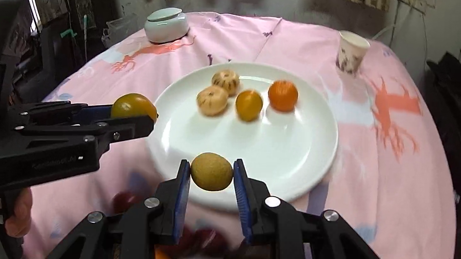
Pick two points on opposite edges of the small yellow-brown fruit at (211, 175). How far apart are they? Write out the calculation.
Physical span ≈ 2.5 cm
Endpoints: (211, 152), (211, 191)
Span in pixels = 191 − 152 = 39 px
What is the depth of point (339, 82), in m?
0.326
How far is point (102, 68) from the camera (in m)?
0.466
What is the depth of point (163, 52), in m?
0.480
